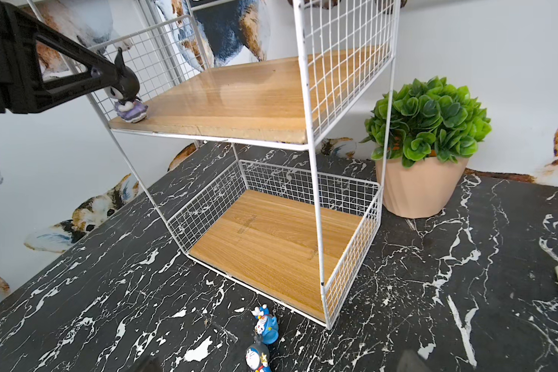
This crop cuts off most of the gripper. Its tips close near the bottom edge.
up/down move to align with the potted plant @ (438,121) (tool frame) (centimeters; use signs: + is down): -5.4
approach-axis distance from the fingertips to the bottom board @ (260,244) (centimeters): 32.2
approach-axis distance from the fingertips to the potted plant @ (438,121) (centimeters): 26.4
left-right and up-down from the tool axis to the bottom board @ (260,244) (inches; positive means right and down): -1.6, 5.7
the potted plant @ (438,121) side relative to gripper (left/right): right
